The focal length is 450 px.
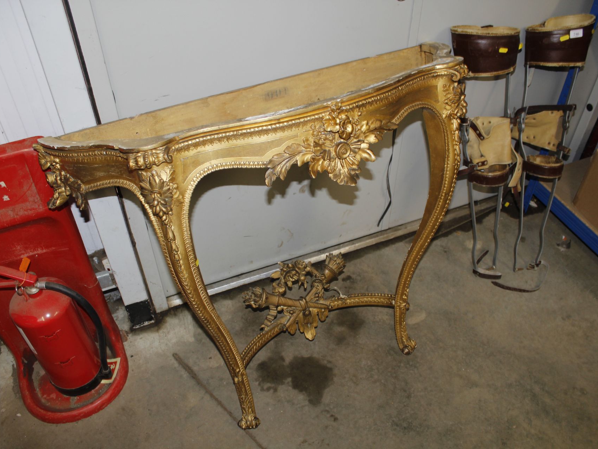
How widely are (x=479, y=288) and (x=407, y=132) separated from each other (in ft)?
2.77

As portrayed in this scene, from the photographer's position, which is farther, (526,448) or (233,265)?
(233,265)

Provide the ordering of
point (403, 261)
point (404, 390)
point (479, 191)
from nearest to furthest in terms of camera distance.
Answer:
point (404, 390) → point (403, 261) → point (479, 191)

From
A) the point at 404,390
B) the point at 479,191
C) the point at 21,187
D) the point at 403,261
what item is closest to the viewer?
the point at 21,187

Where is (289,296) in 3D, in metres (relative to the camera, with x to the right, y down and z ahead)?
(-0.05, 0.36, 2.20)

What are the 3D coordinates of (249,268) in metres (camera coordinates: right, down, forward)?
(-0.24, 0.22, 2.20)

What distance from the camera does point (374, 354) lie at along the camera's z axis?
75.6 inches

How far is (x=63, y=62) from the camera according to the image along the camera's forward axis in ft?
4.34

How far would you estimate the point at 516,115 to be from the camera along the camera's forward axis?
6.57 feet

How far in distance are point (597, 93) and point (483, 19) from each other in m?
0.92

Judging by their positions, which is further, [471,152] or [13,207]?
[471,152]

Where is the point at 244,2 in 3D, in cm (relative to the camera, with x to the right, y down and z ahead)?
(-18, -72, 145)

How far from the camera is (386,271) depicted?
7.57 ft

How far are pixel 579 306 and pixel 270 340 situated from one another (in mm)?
1468

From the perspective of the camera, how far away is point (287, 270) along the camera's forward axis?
6.03 ft

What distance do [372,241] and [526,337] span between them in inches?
33.8

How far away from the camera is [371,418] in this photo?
1706mm

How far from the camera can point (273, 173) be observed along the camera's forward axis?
124cm

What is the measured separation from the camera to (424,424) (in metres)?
1.68

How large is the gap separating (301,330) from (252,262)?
1.50ft

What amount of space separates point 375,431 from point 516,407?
0.57m

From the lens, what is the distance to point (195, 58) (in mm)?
1487
